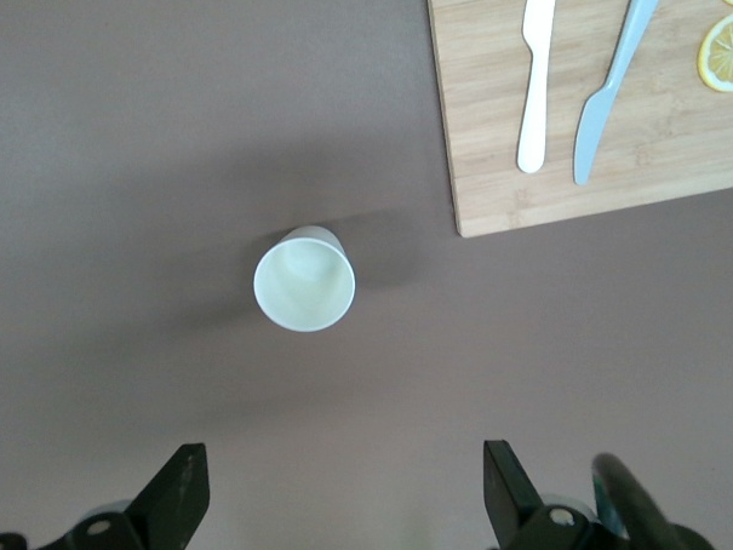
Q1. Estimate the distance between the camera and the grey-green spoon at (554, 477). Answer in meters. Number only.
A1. not in frame

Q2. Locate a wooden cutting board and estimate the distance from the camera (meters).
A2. (494, 130), 0.388 meters

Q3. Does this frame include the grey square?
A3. no

